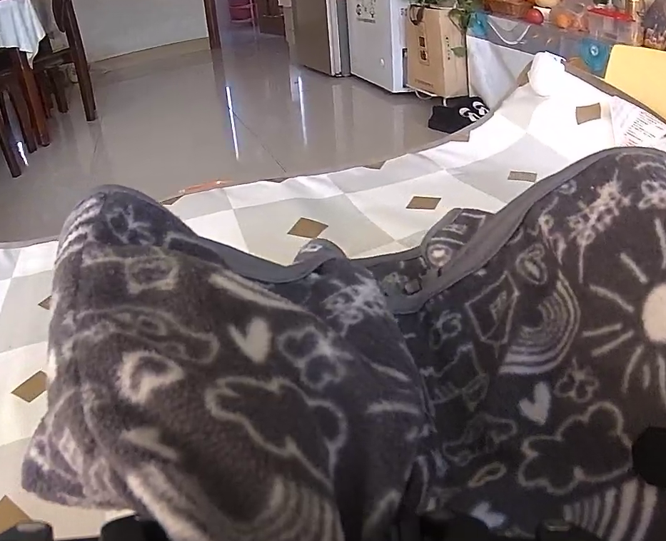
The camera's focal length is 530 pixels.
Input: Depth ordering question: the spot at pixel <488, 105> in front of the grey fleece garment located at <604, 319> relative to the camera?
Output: No.
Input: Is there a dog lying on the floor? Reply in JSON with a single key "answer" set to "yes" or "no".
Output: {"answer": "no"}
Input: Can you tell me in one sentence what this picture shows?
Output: A dark grey fleece item with pale doodle patterns lies on a checkered covering, with a shiny tiled floor, dark wooden furniture and a cluttered table in the room behind it.
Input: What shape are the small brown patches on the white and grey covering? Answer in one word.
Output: Diamond
